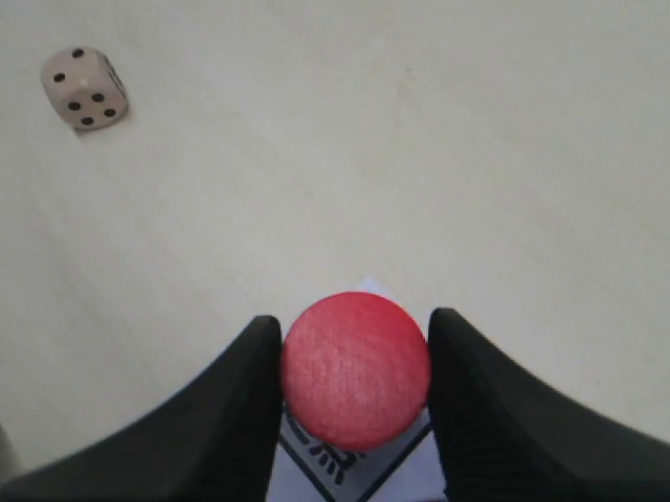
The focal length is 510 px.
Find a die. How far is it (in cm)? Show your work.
Pixel: (85, 87)
Edges: (52, 105), (115, 71)
Apparent size = √((115 − 52)² + (105 − 71)²) = 72 px
True size ≈ 3.4 cm
Distance from the camera = focal length × true size ÷ apparent size = 510 × 3.4 ÷ 72 = 24.1 cm
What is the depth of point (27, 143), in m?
0.268
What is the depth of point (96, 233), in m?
0.241
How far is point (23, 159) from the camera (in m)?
0.264
